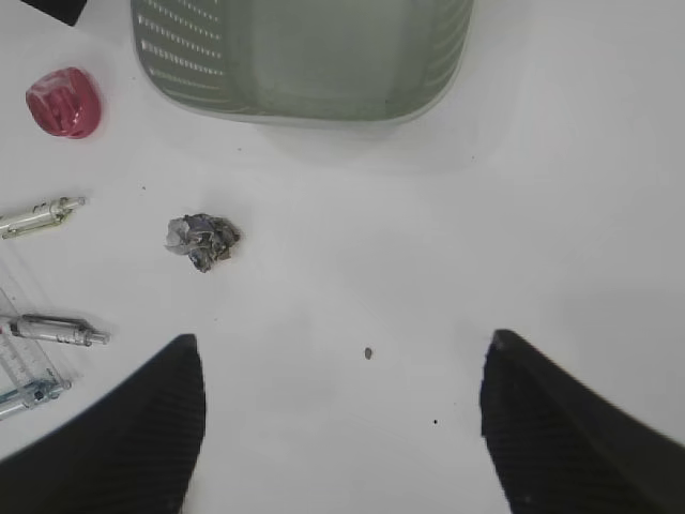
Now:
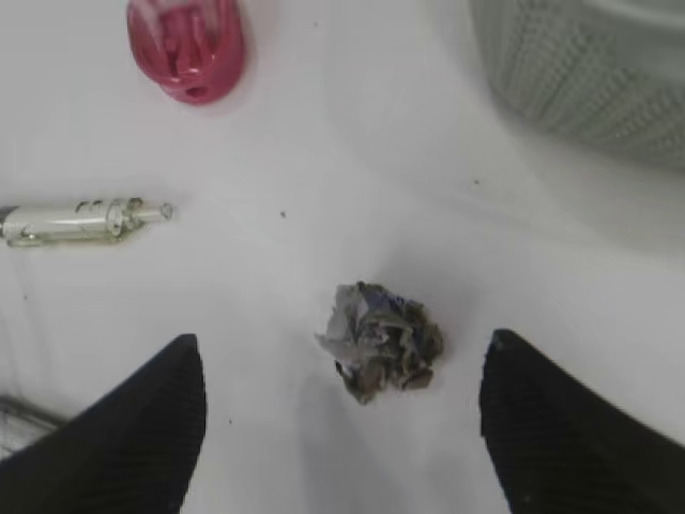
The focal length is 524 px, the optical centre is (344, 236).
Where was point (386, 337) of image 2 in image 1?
[200, 238]
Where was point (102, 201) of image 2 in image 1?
[45, 203]
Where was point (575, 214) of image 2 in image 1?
[288, 155]
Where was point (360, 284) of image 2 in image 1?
[186, 216]
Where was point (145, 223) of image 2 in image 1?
[71, 209]
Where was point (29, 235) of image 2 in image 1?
[12, 230]
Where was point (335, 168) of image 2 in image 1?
[165, 157]
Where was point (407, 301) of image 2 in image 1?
[214, 218]
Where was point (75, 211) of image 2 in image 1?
[33, 212]
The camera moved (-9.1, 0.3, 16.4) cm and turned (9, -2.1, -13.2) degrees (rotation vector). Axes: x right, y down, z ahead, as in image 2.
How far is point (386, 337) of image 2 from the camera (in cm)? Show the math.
In image 1: (200, 238)
Lens distortion: small
Without the rotation = (200, 238) rotated by (-9, 2.1, 13.2) degrees = (213, 289)
Disparity in x = 213 - 386 = -173 px
Pixels from centre = 213 - 344 = -131 px
Depth = (focal length * move right - pixels from centre * move ahead) / disparity = (524 * (-9.1) - (-131) * 16.4) / (-173) = (-4768.4 - (-2148.4)) / (-173) = -2620 / (-173) = 15.1 cm
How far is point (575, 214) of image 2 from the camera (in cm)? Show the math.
In image 1: (288, 155)
Lens distortion: small
Without the rotation = (288, 155) rotated by (-9, 2.1, 13.2) degrees = (318, 229)
Disparity in x = 318 - 575 = -257 px
Pixels from centre = 318 - 344 = -26 px
Depth = (focal length * move right - pixels from centre * move ahead) / disparity = (524 * (-9.1) - (-26) * 16.4) / (-257) = (-4768.4 - (-426.4)) / (-257) = -4342 / (-257) = 16.9 cm
